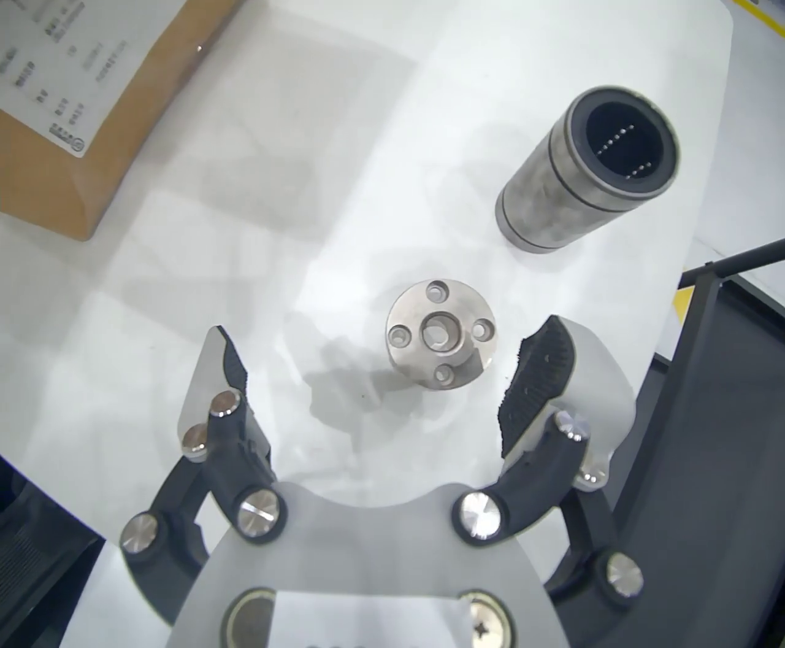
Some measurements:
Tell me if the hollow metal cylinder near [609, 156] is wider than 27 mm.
yes
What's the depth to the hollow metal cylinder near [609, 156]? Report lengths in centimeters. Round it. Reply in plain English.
The camera sees the hollow metal cylinder near [609, 156] at a depth of 13 cm.
